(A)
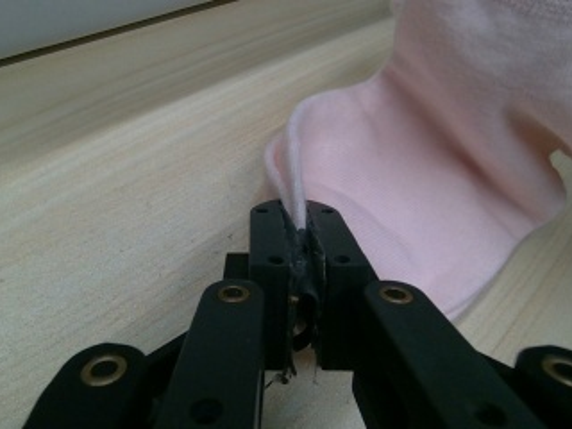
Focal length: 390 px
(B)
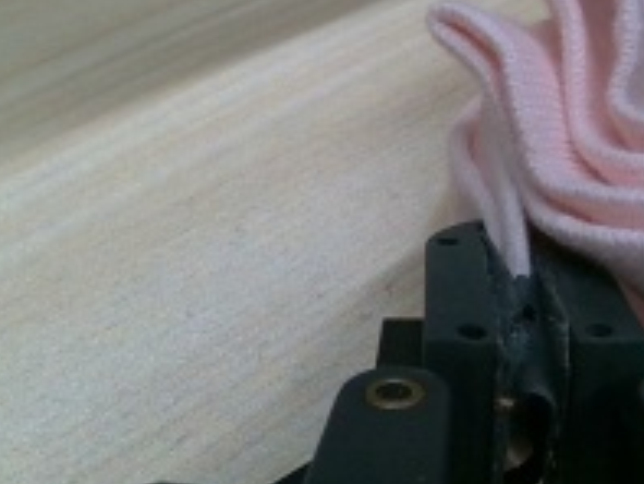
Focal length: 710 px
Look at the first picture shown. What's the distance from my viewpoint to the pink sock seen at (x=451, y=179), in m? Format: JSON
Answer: {"value_m": 0.137}
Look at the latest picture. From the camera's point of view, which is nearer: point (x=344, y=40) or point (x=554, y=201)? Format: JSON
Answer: {"value": "point (x=554, y=201)"}
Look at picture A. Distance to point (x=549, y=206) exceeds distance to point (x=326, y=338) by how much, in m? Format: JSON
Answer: {"value_m": 0.061}
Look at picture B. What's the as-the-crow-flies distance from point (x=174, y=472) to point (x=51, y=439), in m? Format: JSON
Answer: {"value_m": 0.017}
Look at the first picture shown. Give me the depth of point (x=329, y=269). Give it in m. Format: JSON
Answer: {"value_m": 0.073}
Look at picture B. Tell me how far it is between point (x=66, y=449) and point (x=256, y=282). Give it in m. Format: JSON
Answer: {"value_m": 0.035}
